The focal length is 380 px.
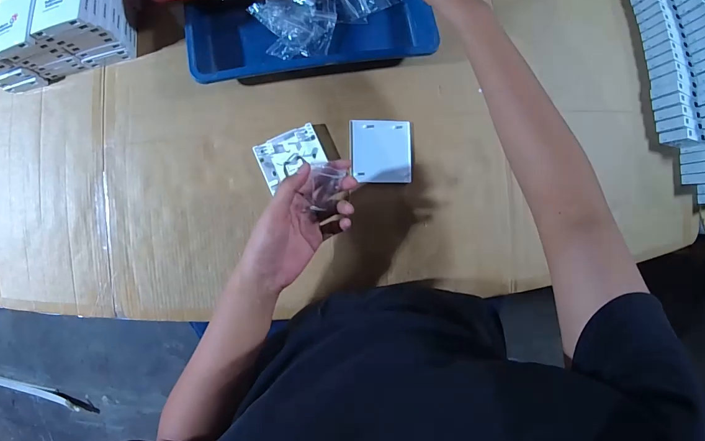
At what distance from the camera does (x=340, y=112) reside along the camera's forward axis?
52.6 centimetres

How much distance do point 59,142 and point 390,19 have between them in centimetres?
56.5

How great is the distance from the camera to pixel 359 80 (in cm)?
53.4

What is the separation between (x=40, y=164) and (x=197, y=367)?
0.427m

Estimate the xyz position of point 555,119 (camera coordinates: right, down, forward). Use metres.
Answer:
(0.226, -0.103, 0.366)

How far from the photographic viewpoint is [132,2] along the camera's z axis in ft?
1.474

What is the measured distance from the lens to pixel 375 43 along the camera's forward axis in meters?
0.516

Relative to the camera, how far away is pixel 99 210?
19.23 inches

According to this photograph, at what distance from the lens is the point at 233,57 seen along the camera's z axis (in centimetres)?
49.6

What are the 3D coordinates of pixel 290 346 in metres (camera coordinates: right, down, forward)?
(-0.063, 0.138, 0.399)

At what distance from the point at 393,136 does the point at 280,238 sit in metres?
0.226

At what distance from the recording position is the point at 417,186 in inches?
21.22

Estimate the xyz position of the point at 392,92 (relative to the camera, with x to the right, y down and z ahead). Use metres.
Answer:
(0.063, -0.184, 0.538)

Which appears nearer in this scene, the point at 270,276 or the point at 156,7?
the point at 270,276

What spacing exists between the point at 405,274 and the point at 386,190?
0.121 meters

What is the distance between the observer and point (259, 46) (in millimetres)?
496

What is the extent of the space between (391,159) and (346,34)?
194 millimetres

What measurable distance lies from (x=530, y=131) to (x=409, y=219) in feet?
0.714

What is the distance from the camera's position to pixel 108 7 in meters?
0.374
